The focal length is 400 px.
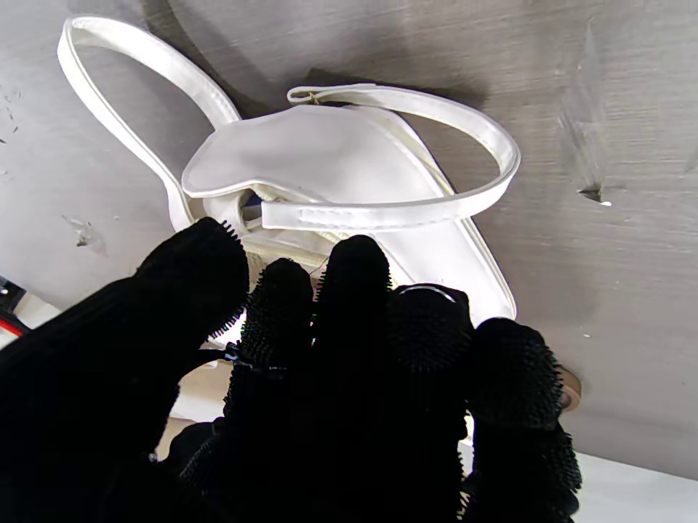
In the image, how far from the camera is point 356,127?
0.561ft

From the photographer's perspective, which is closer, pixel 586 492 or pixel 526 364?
pixel 526 364

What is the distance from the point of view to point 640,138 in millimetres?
176

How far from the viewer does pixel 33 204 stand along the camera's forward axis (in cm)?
41.9

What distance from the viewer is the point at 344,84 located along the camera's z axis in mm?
191

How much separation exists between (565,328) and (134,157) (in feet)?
1.142

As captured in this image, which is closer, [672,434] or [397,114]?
[397,114]

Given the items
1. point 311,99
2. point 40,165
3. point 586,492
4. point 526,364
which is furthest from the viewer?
point 586,492

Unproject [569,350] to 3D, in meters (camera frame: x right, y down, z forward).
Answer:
(0.178, 0.073, 0.343)

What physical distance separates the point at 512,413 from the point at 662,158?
0.153 metres

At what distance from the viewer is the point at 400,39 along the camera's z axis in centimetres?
16.6

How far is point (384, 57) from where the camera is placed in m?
0.174

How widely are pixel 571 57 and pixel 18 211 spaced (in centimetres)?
57.3

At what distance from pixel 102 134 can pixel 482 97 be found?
0.833ft

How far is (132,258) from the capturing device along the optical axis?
0.469 metres

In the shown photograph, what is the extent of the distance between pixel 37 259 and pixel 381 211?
2.392ft

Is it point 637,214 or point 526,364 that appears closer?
point 526,364

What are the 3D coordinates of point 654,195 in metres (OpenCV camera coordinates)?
(0.137, -0.030, 0.197)

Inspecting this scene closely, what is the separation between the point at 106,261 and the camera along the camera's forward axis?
0.511 m

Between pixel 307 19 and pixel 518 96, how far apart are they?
0.306ft

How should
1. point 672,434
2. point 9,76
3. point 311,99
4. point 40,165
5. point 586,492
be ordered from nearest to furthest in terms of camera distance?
point 311,99
point 9,76
point 40,165
point 672,434
point 586,492

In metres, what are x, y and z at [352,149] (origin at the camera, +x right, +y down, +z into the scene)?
(0.001, -0.045, 0.165)

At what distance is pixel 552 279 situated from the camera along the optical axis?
0.270 m
